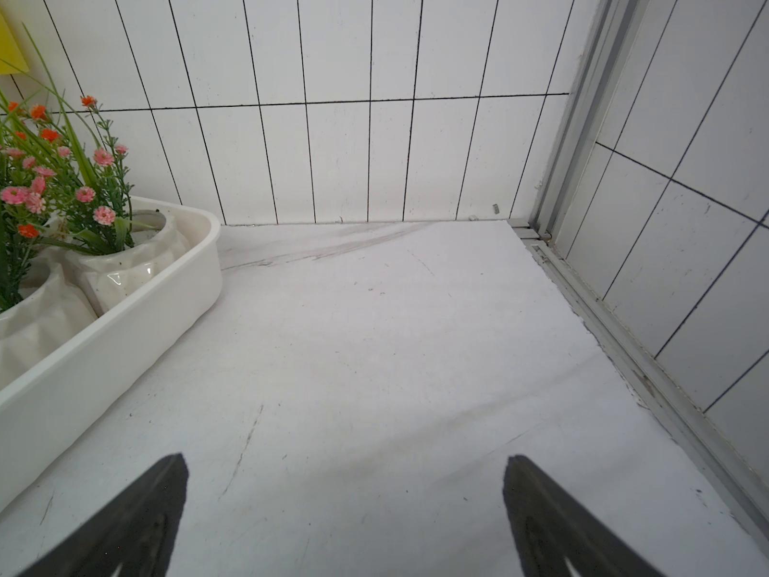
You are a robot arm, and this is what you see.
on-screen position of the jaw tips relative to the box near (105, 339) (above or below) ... Below
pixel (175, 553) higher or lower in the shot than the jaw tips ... Lower
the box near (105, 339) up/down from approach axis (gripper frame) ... Down: 25 mm
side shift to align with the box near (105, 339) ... Left: 145 mm
